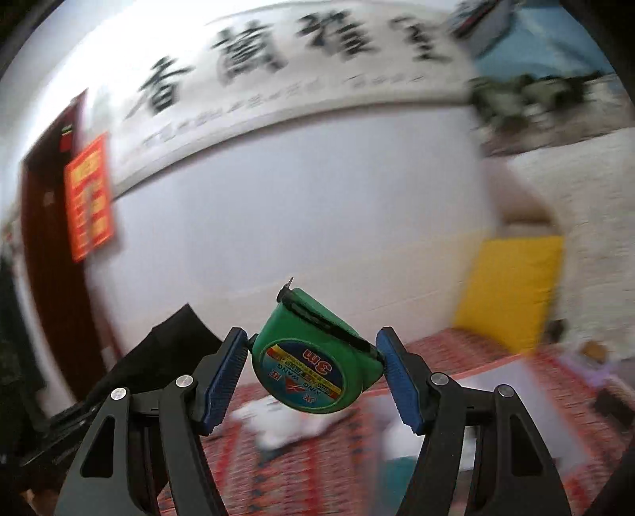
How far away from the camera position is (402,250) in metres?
0.77

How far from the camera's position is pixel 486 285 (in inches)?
26.10

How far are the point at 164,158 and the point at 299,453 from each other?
0.99m

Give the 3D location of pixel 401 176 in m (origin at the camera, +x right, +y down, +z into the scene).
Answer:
(0.302, -0.309, 0.734)

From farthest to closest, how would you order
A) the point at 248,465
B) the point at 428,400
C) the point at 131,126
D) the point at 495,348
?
1. the point at 131,126
2. the point at 495,348
3. the point at 248,465
4. the point at 428,400

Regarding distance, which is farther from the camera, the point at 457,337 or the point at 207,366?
the point at 457,337

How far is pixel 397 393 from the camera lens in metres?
0.08

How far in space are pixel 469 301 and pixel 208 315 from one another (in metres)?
0.93

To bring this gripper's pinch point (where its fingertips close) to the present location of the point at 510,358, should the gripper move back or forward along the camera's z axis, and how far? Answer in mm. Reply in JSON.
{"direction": "forward", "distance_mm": 212}

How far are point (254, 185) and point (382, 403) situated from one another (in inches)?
27.64

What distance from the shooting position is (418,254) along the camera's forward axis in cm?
76.9

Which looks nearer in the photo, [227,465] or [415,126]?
[227,465]

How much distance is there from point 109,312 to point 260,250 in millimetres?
764

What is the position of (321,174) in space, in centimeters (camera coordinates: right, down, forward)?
(3.0, -30.0, 72.7)

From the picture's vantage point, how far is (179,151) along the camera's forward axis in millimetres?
695

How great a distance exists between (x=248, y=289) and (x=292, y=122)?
0.57 m

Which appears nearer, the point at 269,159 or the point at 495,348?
the point at 495,348

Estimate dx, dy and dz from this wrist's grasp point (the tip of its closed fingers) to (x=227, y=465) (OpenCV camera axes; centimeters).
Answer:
(-19.3, 41.0, 26.2)

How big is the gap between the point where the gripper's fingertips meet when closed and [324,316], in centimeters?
3.7

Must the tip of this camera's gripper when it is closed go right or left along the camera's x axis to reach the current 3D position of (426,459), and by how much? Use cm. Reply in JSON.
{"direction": "right", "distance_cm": 2.7}

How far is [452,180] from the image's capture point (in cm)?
73.7

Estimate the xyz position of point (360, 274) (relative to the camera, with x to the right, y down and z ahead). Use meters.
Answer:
(0.159, 0.018, 0.774)

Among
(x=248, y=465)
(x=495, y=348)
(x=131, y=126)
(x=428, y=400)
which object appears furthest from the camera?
(x=131, y=126)

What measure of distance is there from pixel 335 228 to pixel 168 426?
0.73m

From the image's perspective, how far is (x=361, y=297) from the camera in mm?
784

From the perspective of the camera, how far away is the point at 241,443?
0.47 meters

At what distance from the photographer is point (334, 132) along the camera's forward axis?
70.7 centimetres
